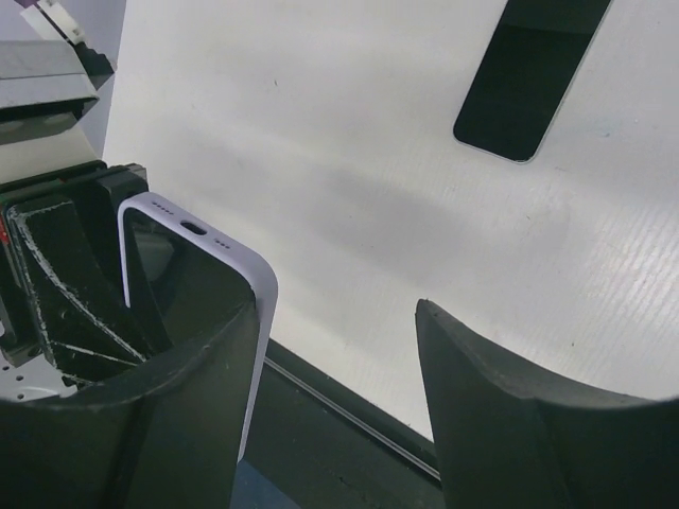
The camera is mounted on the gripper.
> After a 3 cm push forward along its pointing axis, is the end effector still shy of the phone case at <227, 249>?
No
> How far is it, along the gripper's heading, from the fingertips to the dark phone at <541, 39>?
24.6 cm
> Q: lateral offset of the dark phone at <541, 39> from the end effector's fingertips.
Right 15.4 cm
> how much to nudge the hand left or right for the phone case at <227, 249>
Left 3.9 cm
